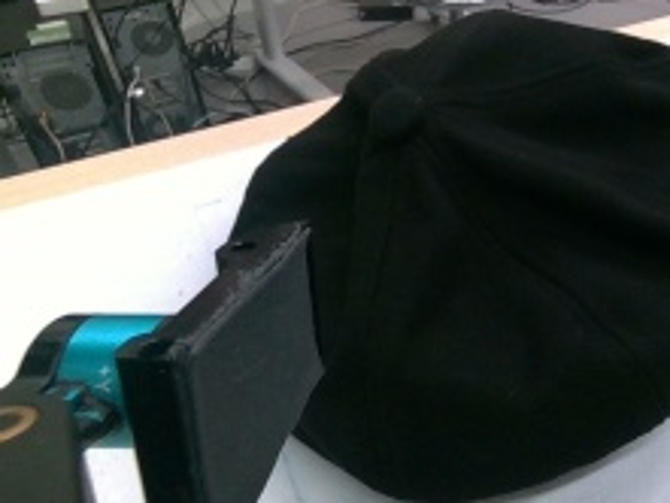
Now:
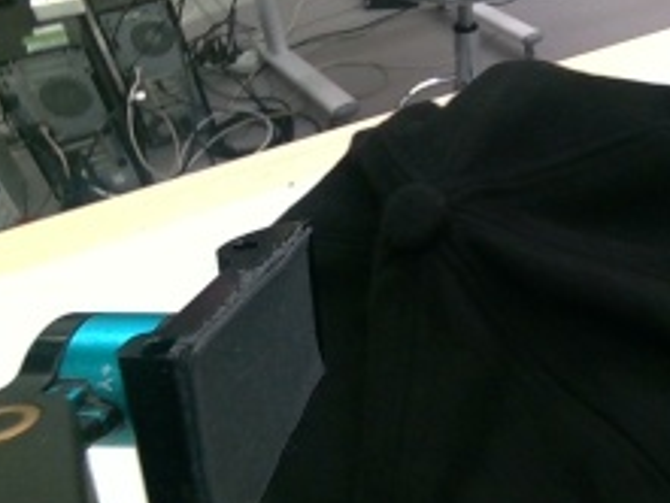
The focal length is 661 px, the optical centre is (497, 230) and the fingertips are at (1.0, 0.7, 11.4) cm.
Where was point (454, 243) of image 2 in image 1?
[428, 136]
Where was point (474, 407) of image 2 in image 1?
[440, 264]
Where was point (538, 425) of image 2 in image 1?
[492, 282]
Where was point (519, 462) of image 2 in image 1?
[476, 308]
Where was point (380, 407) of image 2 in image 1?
[361, 262]
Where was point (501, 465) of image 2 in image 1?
[461, 310]
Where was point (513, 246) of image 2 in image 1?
[477, 140]
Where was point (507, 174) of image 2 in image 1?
[475, 89]
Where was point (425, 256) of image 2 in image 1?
[404, 146]
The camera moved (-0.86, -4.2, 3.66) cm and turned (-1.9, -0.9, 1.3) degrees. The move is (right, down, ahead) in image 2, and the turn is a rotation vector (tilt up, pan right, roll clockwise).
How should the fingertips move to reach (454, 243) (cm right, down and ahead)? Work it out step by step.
Match in image 1: (428, 136)
Lens distortion: small
With the camera's turn undone = (428, 136) rotated by (1.9, 0.9, -1.3) degrees = (436, 115)
Parallax in y = 115 - 243 = -128 px
Pixels from centre = 115 - 230 = -115 px
Depth = (focal length × move down - pixels from centre × move ahead) / parallax = (661 × (-4.2) - (-115) × 3.66) / (-128) = (-2776.2 - (-420.9)) / (-128) = -2355.3 / (-128) = 18.4 cm
Right of the camera = (x - centre x) × depth / focal length = (454 - 497) × 18.4 / 661 = -1.2 cm
Down from the camera = (y - centre y) × depth / focal length = (243 - 230) × 18.4 / 661 = 0.4 cm
From the fingertips = (right, down, depth) - fingertips = (-1.2, 0.4, 18.4) - (1.0, 0.7, 11.4) = (-2.2, -0.3, 7.0) cm
Is that point where the fingertips would close? no
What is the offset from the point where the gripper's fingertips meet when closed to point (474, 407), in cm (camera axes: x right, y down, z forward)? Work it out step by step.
Match in image 1: (440, 264)
Lens distortion: small
With the camera's turn undone = (440, 264) rotated by (1.9, 0.9, -1.3) degrees = (451, 243)
Parallax in y = 243 - 407 = -164 px
Pixels from centre = 243 - 230 = 13 px
Depth = (focal length × move down - pixels from centre × move ahead) / parallax = (661 × (-4.2) - 13 × 3.66) / (-164) = (-2776.2 - 47.58) / (-164) = -2823.78 / (-164) = 17.2 cm
Right of the camera = (x - centre x) × depth / focal length = (474 - 497) × 17.2 / 661 = -0.6 cm
Down from the camera = (y - centre y) × depth / focal length = (407 - 230) × 17.2 / 661 = 4.6 cm
From the fingertips = (right, down, depth) - fingertips = (-0.6, 4.6, 17.2) - (1.0, 0.7, 11.4) = (-1.6, 3.9, 5.8) cm
Is that point where the fingertips would close? no
